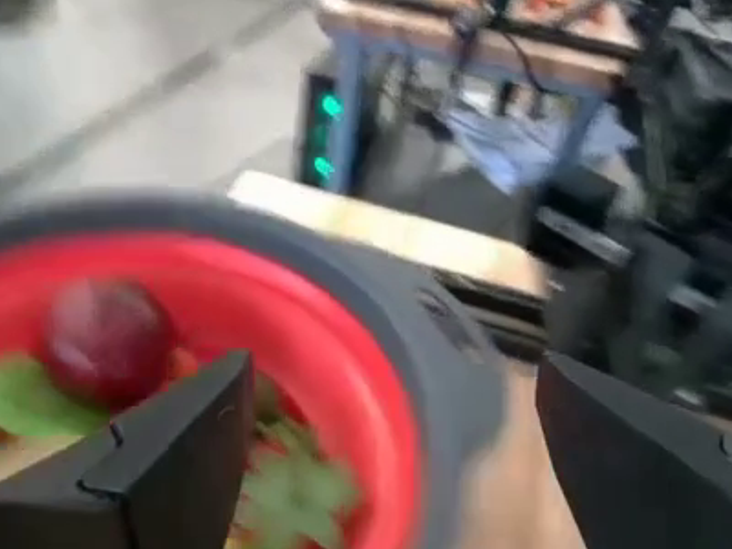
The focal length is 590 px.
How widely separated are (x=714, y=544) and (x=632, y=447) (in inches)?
0.62

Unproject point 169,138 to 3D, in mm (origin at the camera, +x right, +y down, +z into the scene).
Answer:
(-815, -564, 2434)

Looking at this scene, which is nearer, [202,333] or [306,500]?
[306,500]

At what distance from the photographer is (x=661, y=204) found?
30.5cm

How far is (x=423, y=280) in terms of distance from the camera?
22.3 centimetres

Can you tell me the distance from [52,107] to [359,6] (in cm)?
167.3

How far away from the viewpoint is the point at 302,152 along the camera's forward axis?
2103mm

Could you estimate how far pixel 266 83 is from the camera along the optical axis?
10.037 ft

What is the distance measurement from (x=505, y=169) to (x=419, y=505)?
2.04 metres

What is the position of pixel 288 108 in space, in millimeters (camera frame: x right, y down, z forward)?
(-376, -794, 2850)

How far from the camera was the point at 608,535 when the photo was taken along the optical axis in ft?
0.28

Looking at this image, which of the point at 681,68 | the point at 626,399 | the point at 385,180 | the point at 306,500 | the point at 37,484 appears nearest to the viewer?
the point at 37,484

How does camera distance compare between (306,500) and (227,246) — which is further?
(227,246)

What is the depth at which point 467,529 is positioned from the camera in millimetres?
382

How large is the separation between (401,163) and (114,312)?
214.1 centimetres

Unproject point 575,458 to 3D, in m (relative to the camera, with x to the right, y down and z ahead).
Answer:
(0.033, 0.029, 0.093)

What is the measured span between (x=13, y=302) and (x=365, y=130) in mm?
1689

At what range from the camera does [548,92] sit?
1.39 m

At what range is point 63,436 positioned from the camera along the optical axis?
176 mm

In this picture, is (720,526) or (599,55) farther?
(599,55)

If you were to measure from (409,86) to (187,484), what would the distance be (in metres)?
2.75

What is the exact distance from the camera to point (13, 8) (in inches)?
132.13

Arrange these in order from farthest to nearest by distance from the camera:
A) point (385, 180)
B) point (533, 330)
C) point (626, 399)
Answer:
point (385, 180)
point (533, 330)
point (626, 399)
